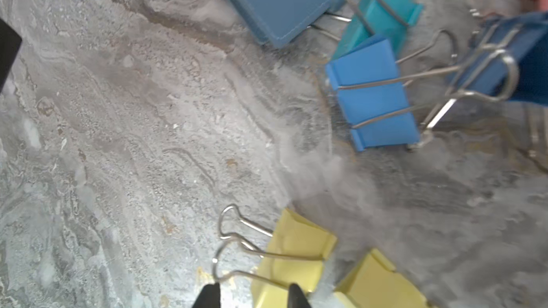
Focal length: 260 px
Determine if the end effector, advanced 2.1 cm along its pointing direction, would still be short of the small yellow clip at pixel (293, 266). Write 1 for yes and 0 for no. 1
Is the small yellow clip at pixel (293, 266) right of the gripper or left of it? right
